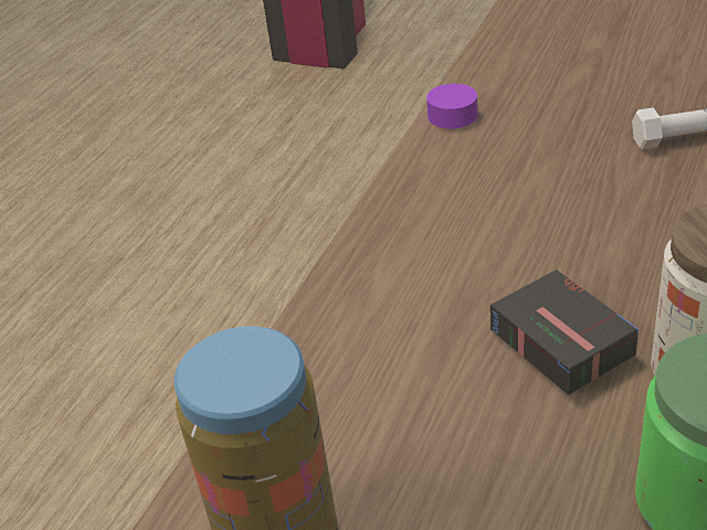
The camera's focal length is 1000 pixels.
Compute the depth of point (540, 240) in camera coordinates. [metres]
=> 0.811 meters.
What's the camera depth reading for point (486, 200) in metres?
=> 0.861 meters.
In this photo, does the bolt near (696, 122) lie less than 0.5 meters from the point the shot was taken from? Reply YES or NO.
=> NO.
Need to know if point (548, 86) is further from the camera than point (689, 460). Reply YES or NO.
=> YES.
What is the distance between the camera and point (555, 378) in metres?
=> 0.682 meters.
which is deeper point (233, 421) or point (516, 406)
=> Point (516, 406).
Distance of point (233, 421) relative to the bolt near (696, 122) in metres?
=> 0.573 meters.
